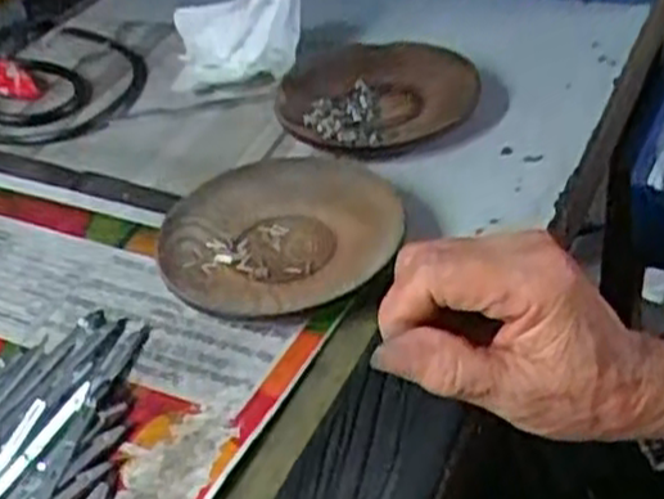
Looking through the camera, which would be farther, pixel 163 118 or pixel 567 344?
pixel 163 118

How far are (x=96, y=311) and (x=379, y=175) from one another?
0.508 feet

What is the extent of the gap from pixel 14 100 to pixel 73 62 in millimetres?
93

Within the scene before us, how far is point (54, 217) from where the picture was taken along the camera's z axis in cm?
50.6

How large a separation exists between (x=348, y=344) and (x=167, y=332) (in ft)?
0.278

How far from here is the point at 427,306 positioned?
0.326 m

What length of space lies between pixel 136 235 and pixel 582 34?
11.35 inches

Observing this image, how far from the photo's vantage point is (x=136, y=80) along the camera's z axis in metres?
0.548

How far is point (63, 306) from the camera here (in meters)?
0.448

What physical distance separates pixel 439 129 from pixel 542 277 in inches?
7.86

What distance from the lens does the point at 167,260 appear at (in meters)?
0.437

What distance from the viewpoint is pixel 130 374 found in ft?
1.316

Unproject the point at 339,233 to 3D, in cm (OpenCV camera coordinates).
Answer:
(0.4, -0.8, 44.5)

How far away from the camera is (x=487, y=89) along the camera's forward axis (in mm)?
513

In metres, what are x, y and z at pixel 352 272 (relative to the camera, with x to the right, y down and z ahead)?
(0.009, 0.010, 0.416)

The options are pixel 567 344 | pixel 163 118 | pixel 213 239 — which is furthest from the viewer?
pixel 163 118

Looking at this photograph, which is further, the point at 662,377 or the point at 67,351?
the point at 67,351

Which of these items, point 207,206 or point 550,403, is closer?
point 550,403

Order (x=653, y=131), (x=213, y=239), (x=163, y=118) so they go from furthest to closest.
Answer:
1. (x=653, y=131)
2. (x=163, y=118)
3. (x=213, y=239)

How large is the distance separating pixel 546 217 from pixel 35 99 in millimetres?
342

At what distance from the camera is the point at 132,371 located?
40.4 centimetres

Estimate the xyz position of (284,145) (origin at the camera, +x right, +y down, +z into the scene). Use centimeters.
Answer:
(-2.6, -5.6, 51.0)

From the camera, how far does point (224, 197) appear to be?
459 mm
